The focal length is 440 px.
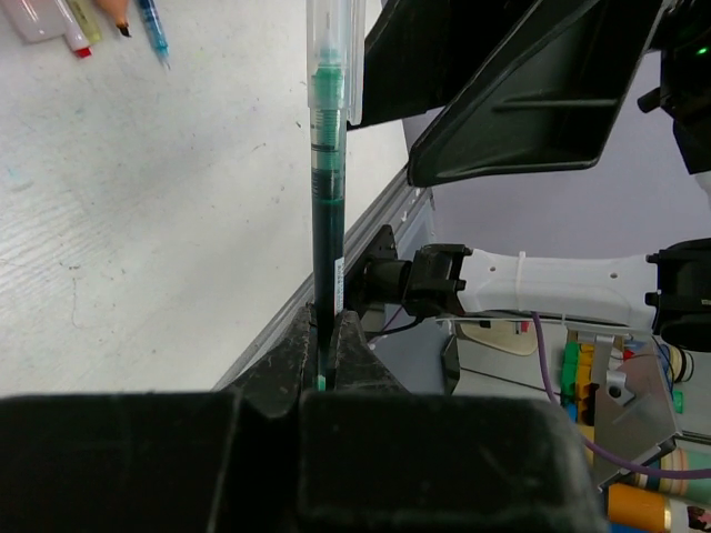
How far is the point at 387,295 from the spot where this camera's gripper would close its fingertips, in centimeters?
43.8

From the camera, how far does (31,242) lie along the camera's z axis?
0.816 feet

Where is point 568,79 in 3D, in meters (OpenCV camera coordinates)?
(0.077, -0.067, 0.151)

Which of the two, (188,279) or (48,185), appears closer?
(48,185)

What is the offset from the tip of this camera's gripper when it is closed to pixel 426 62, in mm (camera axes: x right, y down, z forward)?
(39, -106, 36)

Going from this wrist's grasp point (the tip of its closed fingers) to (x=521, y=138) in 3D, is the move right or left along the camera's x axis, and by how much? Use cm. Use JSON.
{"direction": "right", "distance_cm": 6.8}

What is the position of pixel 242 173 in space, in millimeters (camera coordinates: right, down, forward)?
(-95, -88, 396)

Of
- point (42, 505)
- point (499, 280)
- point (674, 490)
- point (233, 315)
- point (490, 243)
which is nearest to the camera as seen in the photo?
point (42, 505)

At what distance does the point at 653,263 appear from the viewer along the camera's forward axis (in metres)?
0.421

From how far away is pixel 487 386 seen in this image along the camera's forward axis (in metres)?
2.758

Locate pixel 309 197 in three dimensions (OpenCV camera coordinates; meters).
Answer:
(-0.042, -0.083, 0.491)

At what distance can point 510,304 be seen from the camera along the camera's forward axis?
1.596 feet

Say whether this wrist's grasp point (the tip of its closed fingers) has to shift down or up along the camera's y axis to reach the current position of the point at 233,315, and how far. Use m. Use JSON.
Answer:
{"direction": "down", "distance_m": 0.024}

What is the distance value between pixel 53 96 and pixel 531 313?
48.3cm

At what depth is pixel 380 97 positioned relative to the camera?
0.180m

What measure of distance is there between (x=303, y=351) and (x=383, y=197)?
57.3 cm

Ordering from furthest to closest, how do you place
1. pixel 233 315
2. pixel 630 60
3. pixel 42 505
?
pixel 233 315 → pixel 630 60 → pixel 42 505

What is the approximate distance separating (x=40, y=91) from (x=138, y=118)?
0.062m

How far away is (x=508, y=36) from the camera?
13.3 centimetres

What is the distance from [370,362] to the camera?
0.097 meters

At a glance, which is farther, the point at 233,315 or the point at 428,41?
the point at 233,315

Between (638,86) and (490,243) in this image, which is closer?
(638,86)

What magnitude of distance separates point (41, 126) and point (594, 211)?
2.439 ft

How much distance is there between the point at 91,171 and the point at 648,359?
1.097 metres

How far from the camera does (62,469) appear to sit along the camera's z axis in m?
0.031

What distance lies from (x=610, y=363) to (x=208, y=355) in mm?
950

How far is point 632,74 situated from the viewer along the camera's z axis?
0.472 ft
